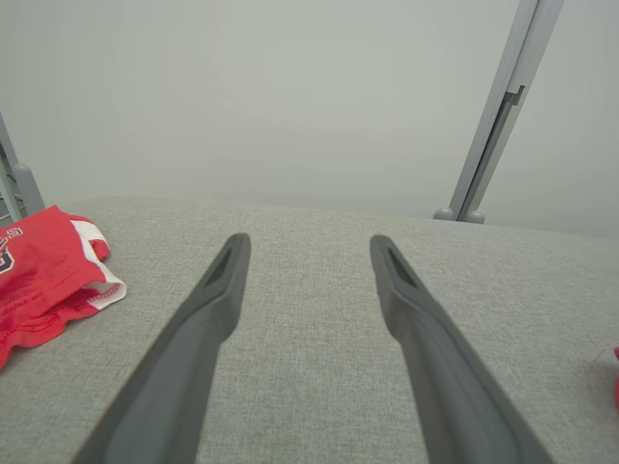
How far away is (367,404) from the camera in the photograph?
184 millimetres

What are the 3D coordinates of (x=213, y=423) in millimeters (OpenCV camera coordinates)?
(-52, 103, 173)

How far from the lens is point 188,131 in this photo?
653 millimetres

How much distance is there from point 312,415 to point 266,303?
0.295 ft

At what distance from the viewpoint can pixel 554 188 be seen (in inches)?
25.29

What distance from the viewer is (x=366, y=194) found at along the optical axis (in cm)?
69.4

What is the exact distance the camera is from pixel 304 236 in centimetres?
33.7

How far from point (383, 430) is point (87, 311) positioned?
21.4cm

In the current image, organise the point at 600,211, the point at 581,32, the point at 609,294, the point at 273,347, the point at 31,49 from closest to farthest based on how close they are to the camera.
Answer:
1. the point at 273,347
2. the point at 609,294
3. the point at 581,32
4. the point at 31,49
5. the point at 600,211

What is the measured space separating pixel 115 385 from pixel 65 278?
0.089 metres

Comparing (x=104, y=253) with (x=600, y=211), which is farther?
(x=600, y=211)

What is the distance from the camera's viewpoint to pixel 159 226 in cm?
34.0

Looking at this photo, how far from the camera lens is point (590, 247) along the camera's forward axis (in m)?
0.363

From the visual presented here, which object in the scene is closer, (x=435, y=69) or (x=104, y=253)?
(x=104, y=253)

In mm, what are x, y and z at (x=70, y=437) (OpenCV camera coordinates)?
(-123, 107, 163)

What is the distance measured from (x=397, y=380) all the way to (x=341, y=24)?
0.554m

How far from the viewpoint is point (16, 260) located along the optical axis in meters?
0.222

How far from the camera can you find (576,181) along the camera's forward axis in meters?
0.628

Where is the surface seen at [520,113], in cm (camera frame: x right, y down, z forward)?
(39.8, -22.4, 57.0)

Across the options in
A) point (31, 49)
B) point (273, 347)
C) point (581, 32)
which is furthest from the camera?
point (31, 49)

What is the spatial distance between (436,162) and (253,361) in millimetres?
573

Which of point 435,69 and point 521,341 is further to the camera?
point 435,69

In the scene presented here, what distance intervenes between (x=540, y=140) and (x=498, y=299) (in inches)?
19.73
